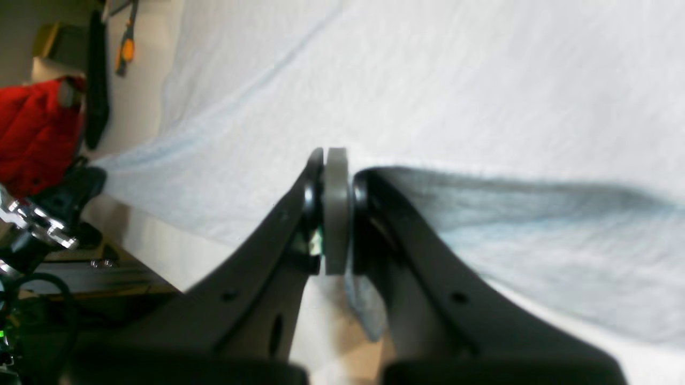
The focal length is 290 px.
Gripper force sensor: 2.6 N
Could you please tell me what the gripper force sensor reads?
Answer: The gripper force sensor reads 2.6 N.
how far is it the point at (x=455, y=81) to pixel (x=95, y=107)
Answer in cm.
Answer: 88 cm
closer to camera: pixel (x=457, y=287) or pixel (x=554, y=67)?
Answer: pixel (x=457, y=287)
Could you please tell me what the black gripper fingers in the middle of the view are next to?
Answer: A pale piece of fabric
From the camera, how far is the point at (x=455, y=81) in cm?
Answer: 19 cm
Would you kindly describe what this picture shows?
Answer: A wrist-camera view shows black gripper fingers at a large, pale, wrinkled cloth on a light surface, with another dark mechanical device and something red at the left.
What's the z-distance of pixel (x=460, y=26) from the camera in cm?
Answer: 19 cm
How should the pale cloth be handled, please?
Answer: Grip an edge and lift gently
